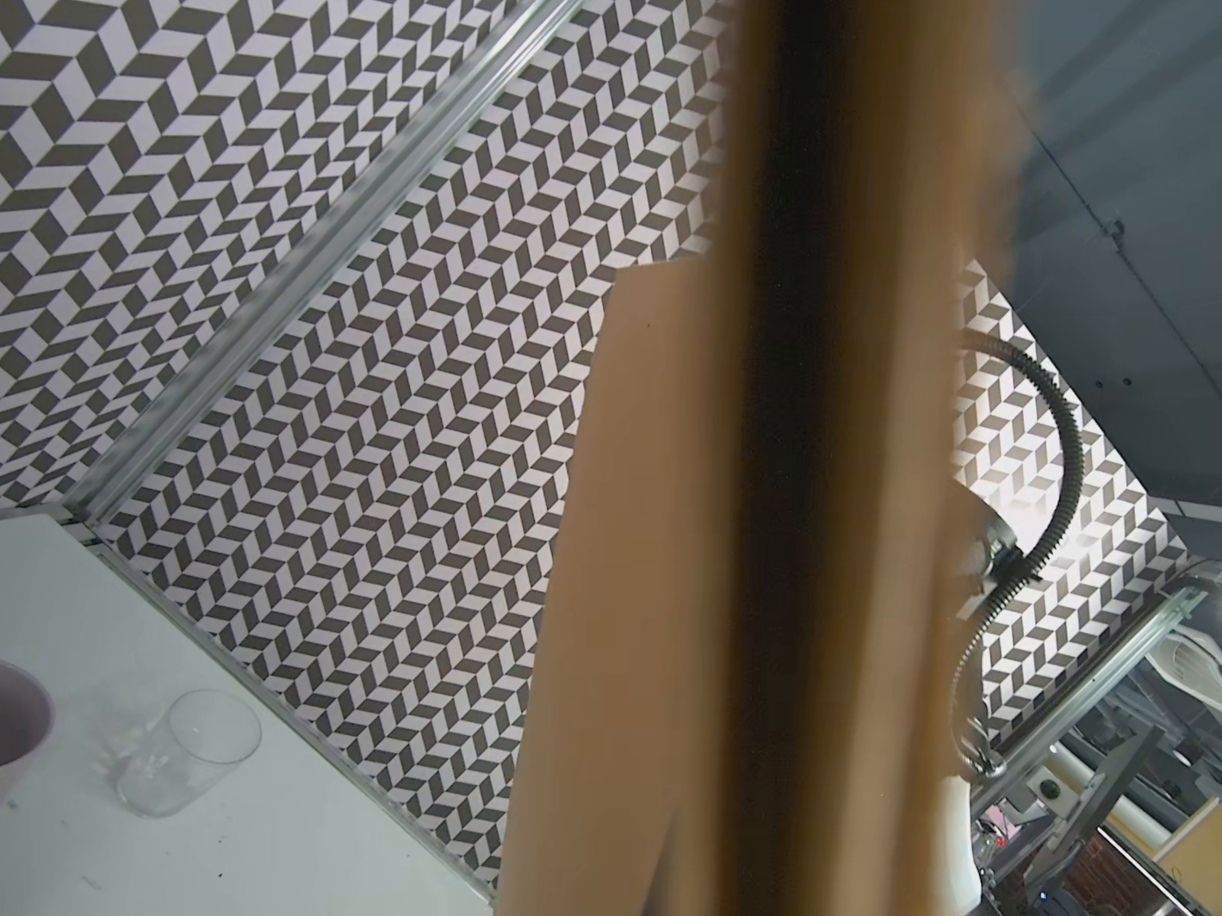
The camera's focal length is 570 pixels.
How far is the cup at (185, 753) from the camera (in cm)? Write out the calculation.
True span ≈ 6.5 cm
Edges: (159, 721), (212, 786)
Span in the image = sqrt((212 - 159)^2 + (786 - 721)^2) = 84 px
Depth = focal length * true span / span in the image = 570 * 6.5 / 84 = 44.1 cm
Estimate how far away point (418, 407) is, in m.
0.665
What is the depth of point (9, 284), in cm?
41.5
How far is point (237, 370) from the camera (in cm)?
63.4
